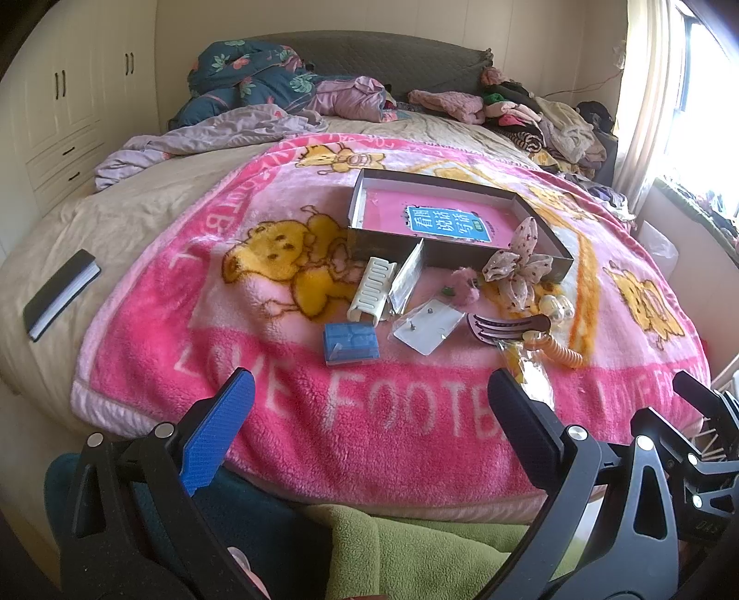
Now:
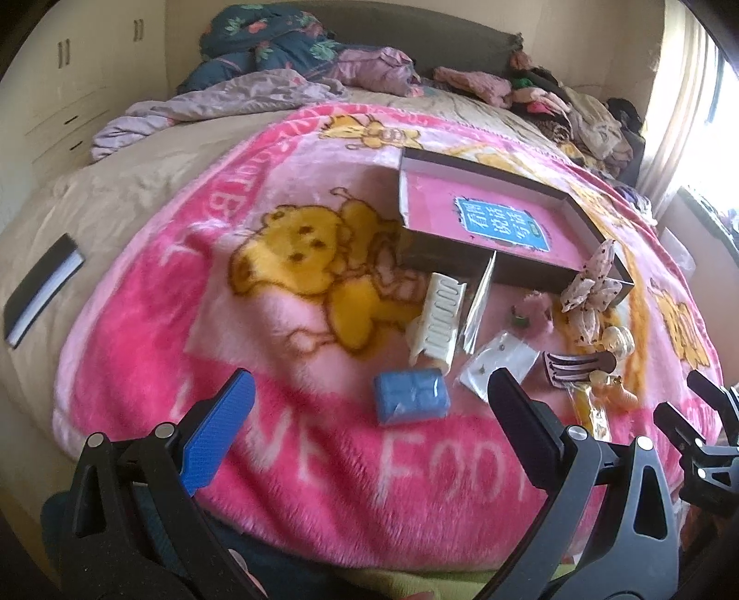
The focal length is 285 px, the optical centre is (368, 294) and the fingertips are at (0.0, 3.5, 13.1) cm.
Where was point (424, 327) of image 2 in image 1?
[359, 293]
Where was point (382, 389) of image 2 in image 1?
[326, 335]
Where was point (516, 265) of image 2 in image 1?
[443, 248]
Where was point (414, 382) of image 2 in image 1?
[350, 330]
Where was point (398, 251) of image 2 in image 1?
[349, 247]
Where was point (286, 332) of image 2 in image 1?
[261, 302]
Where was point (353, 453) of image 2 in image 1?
[306, 385]
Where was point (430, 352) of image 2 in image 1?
[361, 307]
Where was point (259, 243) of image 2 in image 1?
[244, 248]
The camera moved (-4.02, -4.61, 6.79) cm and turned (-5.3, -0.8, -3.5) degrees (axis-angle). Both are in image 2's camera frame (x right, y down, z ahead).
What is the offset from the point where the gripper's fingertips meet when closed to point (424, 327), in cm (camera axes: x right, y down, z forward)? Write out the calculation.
Same point in image 1: (359, 293)
Lens distortion: small
Corrected for the turn = (359, 293) rotated by (5.3, 0.8, 3.5) degrees = (364, 266)
Shift in y = 266 - 327 = -61 px
Pixels from centre = 266 - 294 = -28 px
Depth = (focal length * move down - pixels from centre * move ahead) / shift = (285 * (-4.61) - (-28) * 6.79) / (-61) = (-1313.85 - (-190.12)) / (-61) = -1123.73 / (-61) = 18.4 cm
Right of the camera = (x - centre x) * depth / focal length = (424 - 368) * 18.4 / 285 = 3.6 cm
Down from the camera = (y - centre y) * depth / focal length = (327 - 294) * 18.4 / 285 = 2.1 cm
Offset = (right, down, depth) - fingertips = (3.6, 2.1, 18.4) - (0.0, 3.5, 13.1) = (3.6, -1.4, 5.3) cm
Would the fingertips close on that exact spot? no
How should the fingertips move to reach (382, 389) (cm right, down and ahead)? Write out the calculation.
Same point in image 1: (326, 335)
Lens distortion: small
Corrected for the turn = (326, 335) rotated by (5.3, 0.8, 3.5) degrees = (329, 306)
Shift in y = 306 - 389 = -83 px
Pixels from centre = 306 - 294 = 12 px
Depth = (focal length * move down - pixels from centre * move ahead) / shift = (285 * (-4.61) - 12 * 6.79) / (-83) = (-1313.85 - 81.48) / (-83) = -1395.33 / (-83) = 16.8 cm
Right of the camera: about 0.8 cm
Down from the camera: about 5.8 cm
Offset = (right, down, depth) - fingertips = (0.8, 5.8, 16.8) - (0.0, 3.5, 13.1) = (0.8, 2.3, 3.7) cm
Would the fingertips close on that exact spot? no
